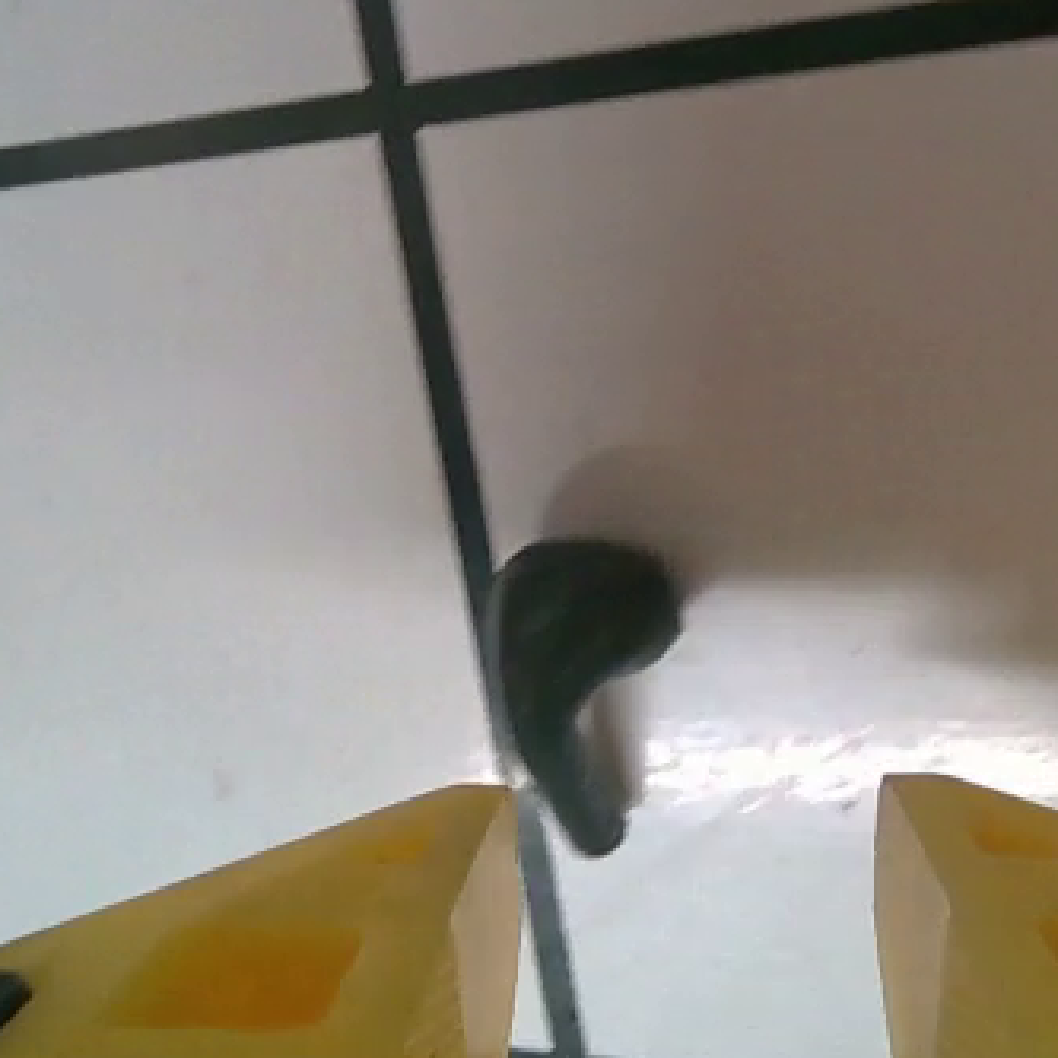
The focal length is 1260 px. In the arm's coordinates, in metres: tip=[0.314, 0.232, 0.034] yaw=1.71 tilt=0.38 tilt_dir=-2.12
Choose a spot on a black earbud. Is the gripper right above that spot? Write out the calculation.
Black earbud: pixel (579, 633)
Spot straight below the gripper: (767, 707)
Gap right in the image: about -0.015 m
Gap up in the image: about 0.009 m
Image right, in the arm's axes = (cos(yaw), sin(yaw)) = (cos(1.71), sin(1.71)) = (-0.139, 0.990)
Image up, in the arm's axes = (-sin(yaw), cos(yaw)) = (-0.990, -0.139)
Move = gap right * image right + gap up * image up = -0.015 * (-0.139, 0.990) + 0.009 * (-0.990, -0.139) = (-0.007, -0.016) m
New position = tip + move = (0.314, 0.232) + (-0.007, -0.016) = (0.307, 0.216) m
Length of the move = sqrt((-0.007)^2 + (-0.016)^2) = 0.017 m
Lined up (within 0.02 m)? 0.017 < 0.02, so yes
